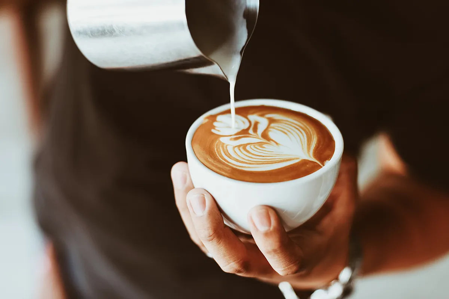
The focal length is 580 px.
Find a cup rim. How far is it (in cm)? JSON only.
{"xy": [281, 105], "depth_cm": 43.3}
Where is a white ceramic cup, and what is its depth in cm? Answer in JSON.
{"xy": [267, 194], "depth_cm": 33.8}
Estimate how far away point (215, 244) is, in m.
0.354
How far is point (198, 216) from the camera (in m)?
0.346
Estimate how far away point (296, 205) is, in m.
0.349
